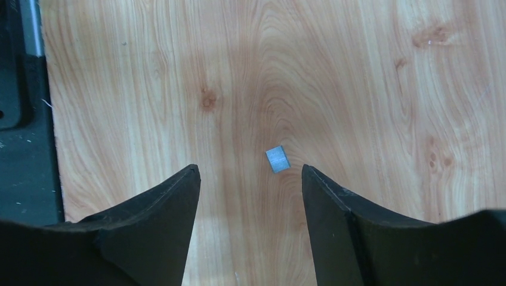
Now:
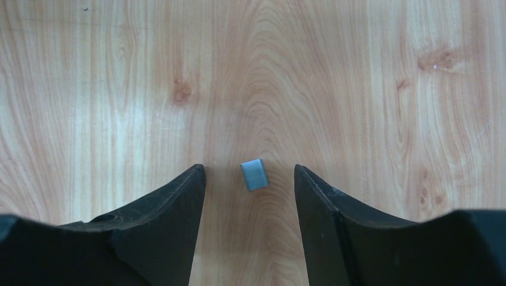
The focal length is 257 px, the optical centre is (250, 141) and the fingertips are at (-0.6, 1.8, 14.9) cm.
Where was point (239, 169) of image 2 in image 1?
[264, 156]
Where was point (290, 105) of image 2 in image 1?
[301, 96]
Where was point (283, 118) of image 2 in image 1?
[296, 108]
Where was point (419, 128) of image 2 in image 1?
[420, 100]
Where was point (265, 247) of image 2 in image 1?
[294, 219]
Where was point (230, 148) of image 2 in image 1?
[254, 139]
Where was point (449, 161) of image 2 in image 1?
[453, 126]
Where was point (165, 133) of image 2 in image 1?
[200, 134]
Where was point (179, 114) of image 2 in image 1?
[209, 117]
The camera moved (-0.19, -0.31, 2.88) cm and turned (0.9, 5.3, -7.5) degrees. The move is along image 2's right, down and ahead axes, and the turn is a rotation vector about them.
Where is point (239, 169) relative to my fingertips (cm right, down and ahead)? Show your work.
In image 1: (264, 156)
Lens distortion: small
Corrected for the turn = (264, 156) rotated by (-0.9, -5.3, 7.5) degrees = (238, 160)
Shift in y = 160 - 169 = -9 px, too small to triangulate
Estimated depth ≈ 15.5 cm
Right of the camera = (x - centre x) · depth / focal length = (239 - 250) · 15.5 / 257 = -0.7 cm
Down from the camera = (y - centre y) · depth / focal length = (169 - 141) · 15.5 / 257 = 1.7 cm
Offset = (right, down, depth) - fingertips = (-0.7, 1.7, 15.5) - (-0.6, 1.8, 14.9) = (-0.1, -0.1, 0.6) cm
Would the fingertips close on that exact spot? yes
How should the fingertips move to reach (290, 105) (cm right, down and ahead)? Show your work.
In image 1: (301, 96)
Lens distortion: small
Corrected for the turn = (301, 96) rotated by (-0.9, -5.3, 7.5) degrees = (282, 106)
Shift in x = 282 - 290 = -8 px, too small to triangulate
Estimated depth ≈ 15.9 cm
Right of the camera = (x - centre x) · depth / focal length = (290 - 250) · 15.9 / 257 = 2.5 cm
Down from the camera = (y - centre y) · depth / focal length = (105 - 141) · 15.9 / 257 = -2.2 cm
Offset = (right, down, depth) - fingertips = (2.5, -2.2, 15.9) - (-0.6, 1.8, 14.9) = (3.1, -4.0, 1.0) cm
Would the fingertips close on that exact spot? no
